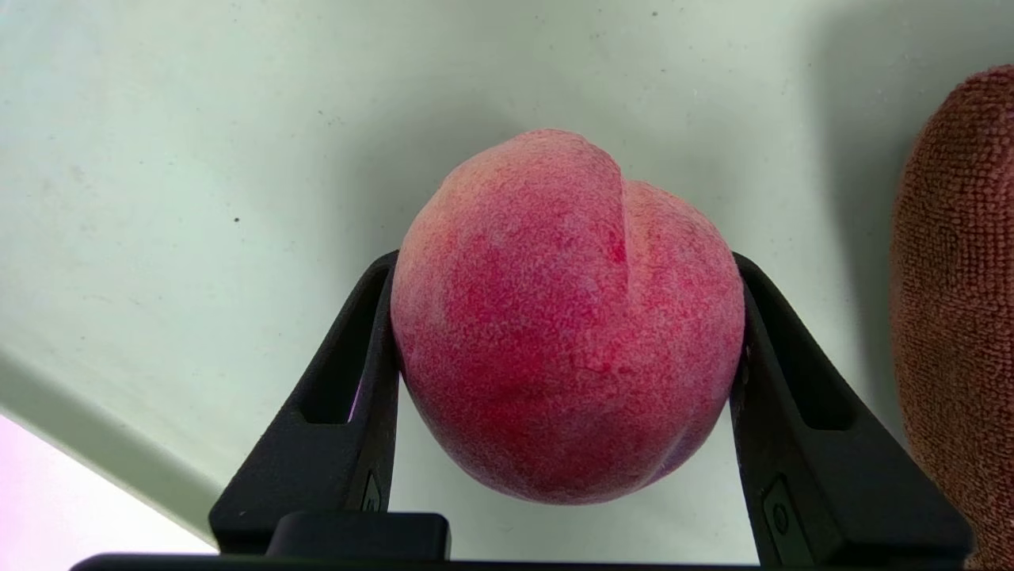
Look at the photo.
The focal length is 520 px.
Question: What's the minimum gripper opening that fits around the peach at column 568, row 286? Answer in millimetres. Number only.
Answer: 63

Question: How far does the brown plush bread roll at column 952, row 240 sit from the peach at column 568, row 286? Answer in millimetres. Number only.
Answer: 78

